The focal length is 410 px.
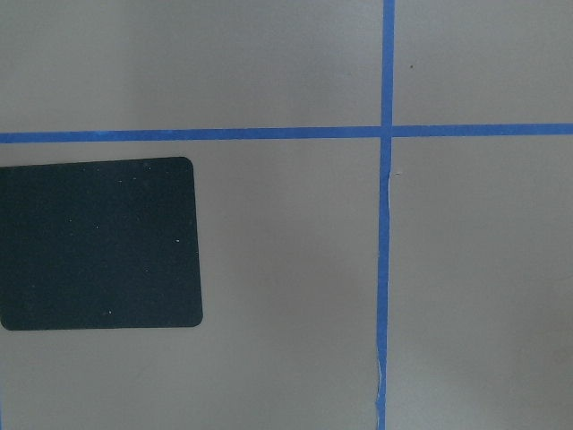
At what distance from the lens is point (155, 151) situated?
39.1 centimetres

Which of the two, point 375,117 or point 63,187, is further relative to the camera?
point 63,187

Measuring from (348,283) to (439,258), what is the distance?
0.087 meters

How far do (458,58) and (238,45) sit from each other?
197 millimetres

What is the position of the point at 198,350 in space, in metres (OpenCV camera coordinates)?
(-0.087, 0.136, 0.408)

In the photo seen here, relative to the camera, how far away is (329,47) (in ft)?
1.219

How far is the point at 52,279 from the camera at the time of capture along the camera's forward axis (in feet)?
1.346

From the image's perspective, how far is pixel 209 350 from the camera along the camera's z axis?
40.8 centimetres

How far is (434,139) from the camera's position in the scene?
0.373 meters

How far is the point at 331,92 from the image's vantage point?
37.5 cm

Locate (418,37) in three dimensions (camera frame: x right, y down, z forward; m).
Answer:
(0.117, -0.156, 0.366)

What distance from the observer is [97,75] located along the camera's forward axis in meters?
0.388

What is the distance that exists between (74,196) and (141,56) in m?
0.148

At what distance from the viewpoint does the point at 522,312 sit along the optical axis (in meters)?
0.384

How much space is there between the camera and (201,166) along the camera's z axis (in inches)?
15.34

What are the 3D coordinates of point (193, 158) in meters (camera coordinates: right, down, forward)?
(-0.088, -0.052, 0.390)

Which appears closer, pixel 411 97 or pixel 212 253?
pixel 411 97

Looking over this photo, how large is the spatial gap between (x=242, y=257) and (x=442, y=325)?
200 mm

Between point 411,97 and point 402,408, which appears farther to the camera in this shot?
point 402,408

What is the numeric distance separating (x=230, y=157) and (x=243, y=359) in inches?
7.78

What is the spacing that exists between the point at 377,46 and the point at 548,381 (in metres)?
0.351
